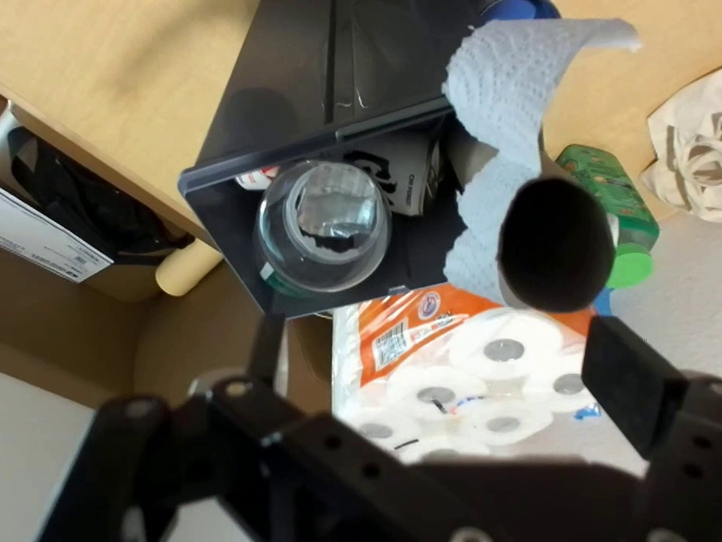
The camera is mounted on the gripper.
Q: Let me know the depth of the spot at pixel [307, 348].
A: 102.4 cm
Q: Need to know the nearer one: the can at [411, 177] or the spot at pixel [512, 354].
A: the can at [411, 177]
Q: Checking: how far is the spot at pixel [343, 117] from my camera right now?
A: 33.9 cm
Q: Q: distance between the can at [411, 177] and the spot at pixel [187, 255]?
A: 95.8 cm
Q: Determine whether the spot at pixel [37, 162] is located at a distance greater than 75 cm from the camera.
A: yes
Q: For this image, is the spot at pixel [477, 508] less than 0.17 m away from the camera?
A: yes
